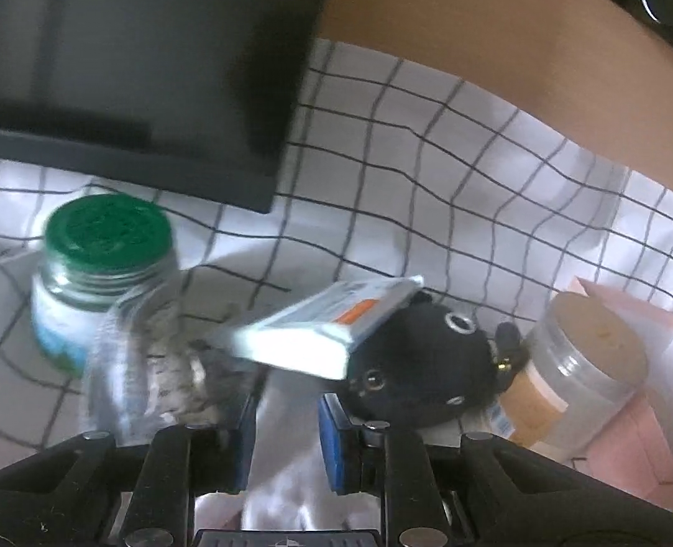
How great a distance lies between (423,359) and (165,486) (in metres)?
0.171

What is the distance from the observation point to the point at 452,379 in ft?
0.726

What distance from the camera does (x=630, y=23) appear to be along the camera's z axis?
0.956 feet

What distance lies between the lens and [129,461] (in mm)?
79

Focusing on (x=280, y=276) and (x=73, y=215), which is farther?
(x=280, y=276)

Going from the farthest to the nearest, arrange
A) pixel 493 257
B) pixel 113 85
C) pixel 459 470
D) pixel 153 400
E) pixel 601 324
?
1. pixel 493 257
2. pixel 601 324
3. pixel 113 85
4. pixel 153 400
5. pixel 459 470

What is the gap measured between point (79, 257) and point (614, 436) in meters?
0.329

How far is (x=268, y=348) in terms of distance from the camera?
18.7 cm

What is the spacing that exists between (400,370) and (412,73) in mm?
195

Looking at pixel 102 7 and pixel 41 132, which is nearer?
pixel 102 7

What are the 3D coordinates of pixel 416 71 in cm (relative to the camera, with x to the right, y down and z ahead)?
(5.6, -13.5, 28.9)

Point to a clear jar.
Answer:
(141, 367)

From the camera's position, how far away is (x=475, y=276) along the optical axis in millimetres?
364

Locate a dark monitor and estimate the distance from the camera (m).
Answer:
(86, 19), 0.172 m

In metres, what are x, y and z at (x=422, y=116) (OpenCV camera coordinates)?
(0.064, -0.112, 0.318)

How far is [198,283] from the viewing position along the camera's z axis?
0.278m

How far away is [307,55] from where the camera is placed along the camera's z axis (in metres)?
0.192

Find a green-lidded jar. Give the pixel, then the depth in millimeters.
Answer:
(98, 255), 179 millimeters

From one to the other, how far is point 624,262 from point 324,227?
12.43 inches

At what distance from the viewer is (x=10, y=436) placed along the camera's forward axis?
0.165 metres
